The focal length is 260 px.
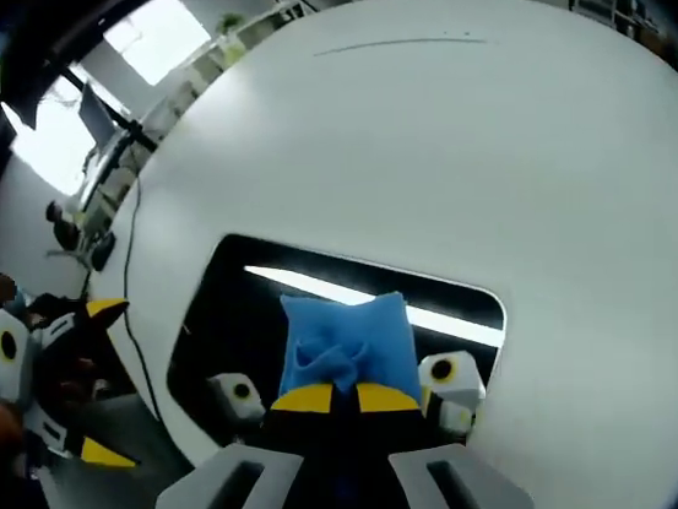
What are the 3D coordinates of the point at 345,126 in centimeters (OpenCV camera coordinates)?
(0.7, -12.6, 23.3)

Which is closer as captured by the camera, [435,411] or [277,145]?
[435,411]

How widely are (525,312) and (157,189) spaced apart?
536 millimetres

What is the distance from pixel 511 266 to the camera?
127 mm

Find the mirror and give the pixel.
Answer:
[221, 323]

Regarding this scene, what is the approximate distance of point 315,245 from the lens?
0.604 feet

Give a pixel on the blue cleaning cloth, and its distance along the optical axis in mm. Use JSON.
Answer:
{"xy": [340, 341], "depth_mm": 119}

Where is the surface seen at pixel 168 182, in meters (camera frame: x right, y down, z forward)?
(-0.296, -0.131, 0.368)

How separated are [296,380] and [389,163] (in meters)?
0.165

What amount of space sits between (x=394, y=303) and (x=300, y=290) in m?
0.067

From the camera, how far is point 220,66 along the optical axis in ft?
10.803

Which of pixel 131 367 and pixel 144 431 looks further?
pixel 131 367

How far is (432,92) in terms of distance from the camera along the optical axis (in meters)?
0.214

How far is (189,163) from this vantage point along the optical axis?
357 millimetres

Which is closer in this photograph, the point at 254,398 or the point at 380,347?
the point at 380,347

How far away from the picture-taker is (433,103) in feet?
0.676

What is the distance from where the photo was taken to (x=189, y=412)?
6.20 inches

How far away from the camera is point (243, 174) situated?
26.5cm

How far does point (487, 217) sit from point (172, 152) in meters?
0.574
